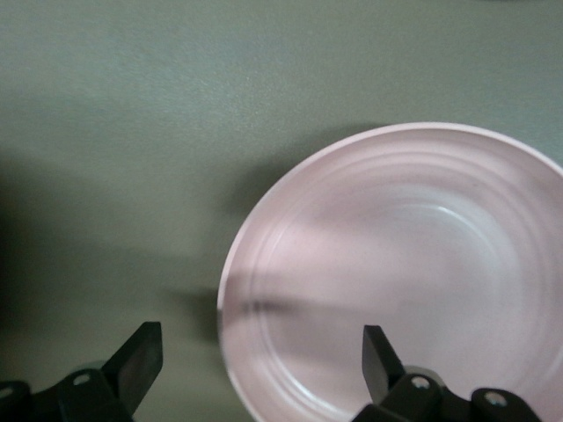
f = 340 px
**I need the actual distance from the spot at pixel (332,282) to the spot at pixel (100,47), not the on-screen one. Use a full sentence.**
A string stretched from the spot at pixel (332,282) to the spot at pixel (100,47) would measure 176 millimetres.

**I'd like the distance from the camera to the spot at pixel (332,282). Use a full sentence.**
Looking through the camera, the spot at pixel (332,282) is about 194 millimetres away.

**Guess how far the spot at pixel (25,21) is from the lens. Use a full sentence.**
In this image, the depth of the spot at pixel (25,21) is roughly 173 millimetres.

**Depth reading at the spot at pixel (530,249)? Use a full sentence.**
In camera coordinates, the spot at pixel (530,249) has a depth of 184 millimetres.

**Could you estimate how far the spot at pixel (30,136) is from the camera? Use a full sentence.**
From the viewpoint of this photo, the spot at pixel (30,136) is 184 millimetres away.

**i need the depth for the spot at pixel (100,47)
Use a full sentence.**
From where the picture was taken, the spot at pixel (100,47) is about 174 millimetres away.

